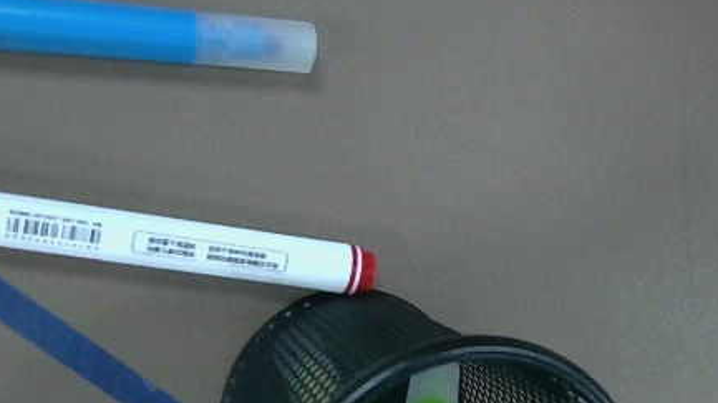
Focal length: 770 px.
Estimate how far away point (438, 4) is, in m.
0.254
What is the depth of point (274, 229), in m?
0.241
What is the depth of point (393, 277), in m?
0.254
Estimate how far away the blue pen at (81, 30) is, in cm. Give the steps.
True size ~ 1.5 cm
Endpoints: (80, 56), (84, 0)
Apparent size = sqrt((84 - 80)**2 + (56 - 0)**2) = 56 px
Depth = focal length * true size / apparent size = 770 * 1.5 / 56 = 20.6 cm
